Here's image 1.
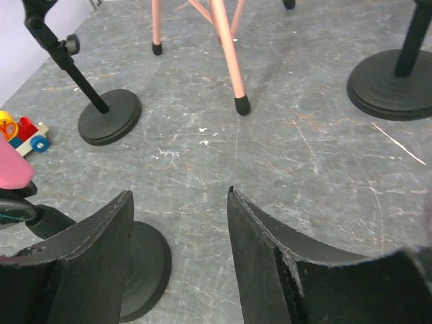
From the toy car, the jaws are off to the right as seen in the photo.
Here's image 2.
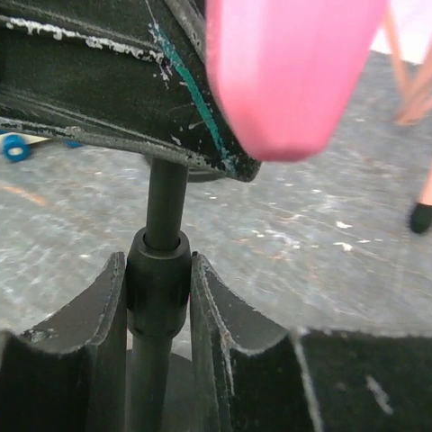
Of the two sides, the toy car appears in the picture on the left.
